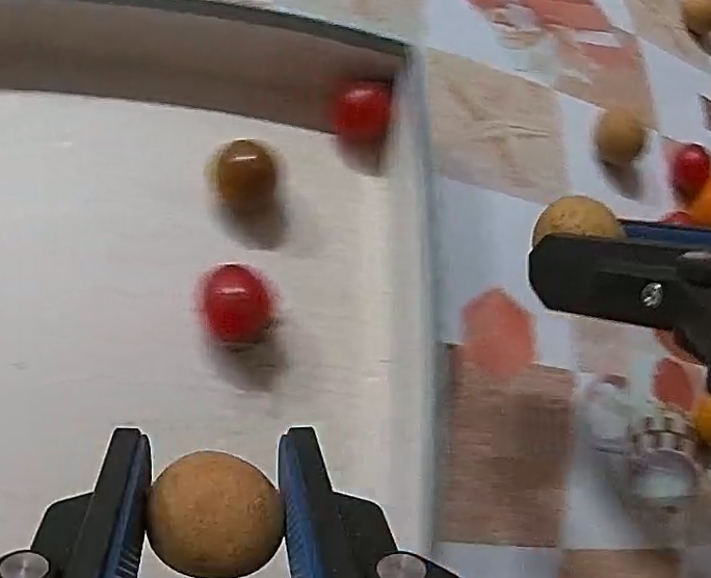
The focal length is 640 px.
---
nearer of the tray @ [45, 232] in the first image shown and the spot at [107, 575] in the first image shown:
The spot at [107, 575] in the first image shown
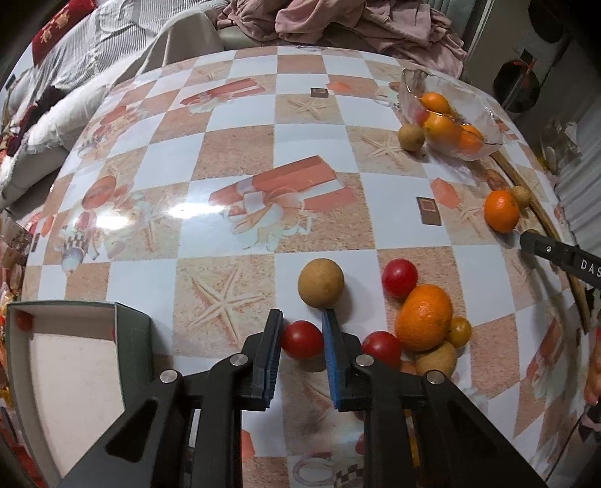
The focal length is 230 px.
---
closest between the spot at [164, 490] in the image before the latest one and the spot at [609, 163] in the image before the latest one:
The spot at [164, 490] in the image before the latest one
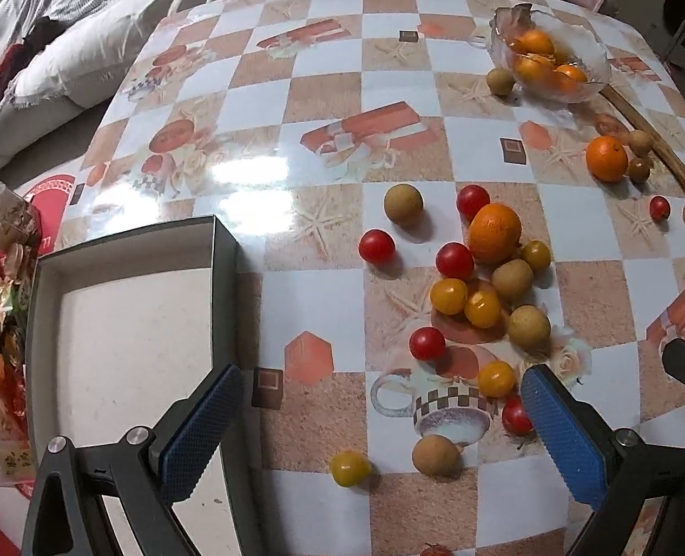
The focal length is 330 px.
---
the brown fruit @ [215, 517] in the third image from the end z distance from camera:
102 mm
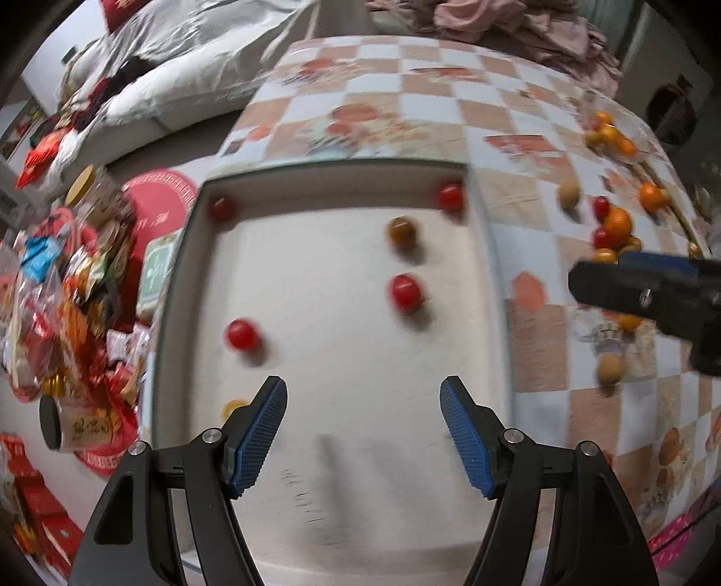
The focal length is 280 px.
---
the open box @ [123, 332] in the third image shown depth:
214 mm
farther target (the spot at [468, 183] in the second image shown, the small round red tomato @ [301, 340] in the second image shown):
The spot at [468, 183] in the second image shown
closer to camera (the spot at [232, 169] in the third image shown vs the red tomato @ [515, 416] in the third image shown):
The red tomato @ [515, 416] in the third image shown
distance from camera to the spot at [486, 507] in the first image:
202 mm
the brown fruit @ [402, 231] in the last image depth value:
172 mm
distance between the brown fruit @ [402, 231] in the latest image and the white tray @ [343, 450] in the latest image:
140 mm
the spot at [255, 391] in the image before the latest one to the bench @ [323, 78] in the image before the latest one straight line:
265 mm
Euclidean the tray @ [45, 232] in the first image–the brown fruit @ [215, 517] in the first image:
118 mm
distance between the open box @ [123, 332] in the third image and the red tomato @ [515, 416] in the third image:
272 mm
